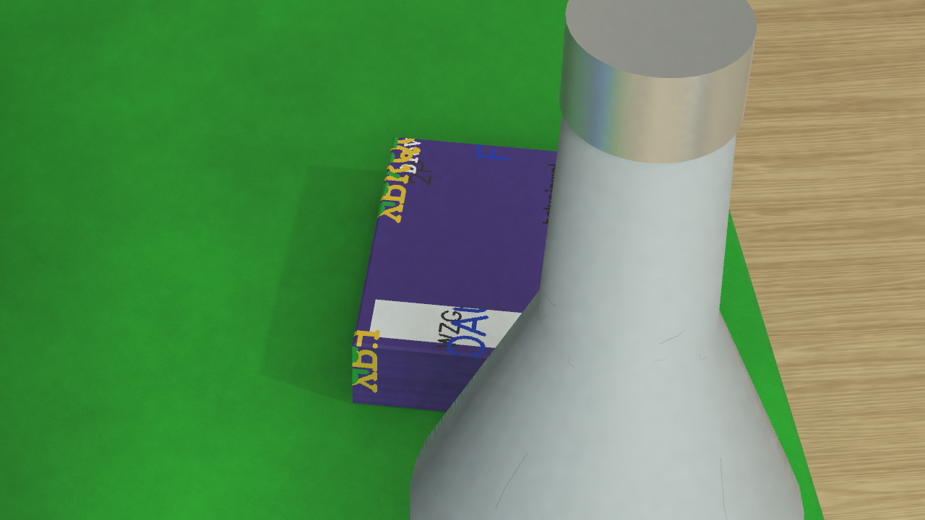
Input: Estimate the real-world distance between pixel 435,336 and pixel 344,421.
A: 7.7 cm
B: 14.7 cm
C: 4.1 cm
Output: C
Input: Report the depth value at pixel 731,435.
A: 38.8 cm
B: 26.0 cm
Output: A
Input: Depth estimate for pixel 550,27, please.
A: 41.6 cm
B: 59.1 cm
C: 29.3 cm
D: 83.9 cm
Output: D
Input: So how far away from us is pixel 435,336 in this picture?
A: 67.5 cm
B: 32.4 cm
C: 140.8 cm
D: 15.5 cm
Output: A
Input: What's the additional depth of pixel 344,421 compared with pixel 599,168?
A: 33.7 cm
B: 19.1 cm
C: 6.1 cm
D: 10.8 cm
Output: A
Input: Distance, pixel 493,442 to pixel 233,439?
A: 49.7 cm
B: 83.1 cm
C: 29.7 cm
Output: C
